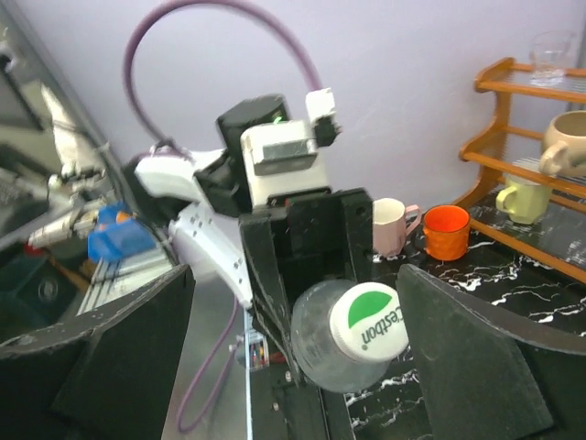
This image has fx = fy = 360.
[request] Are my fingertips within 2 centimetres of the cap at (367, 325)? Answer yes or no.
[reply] no
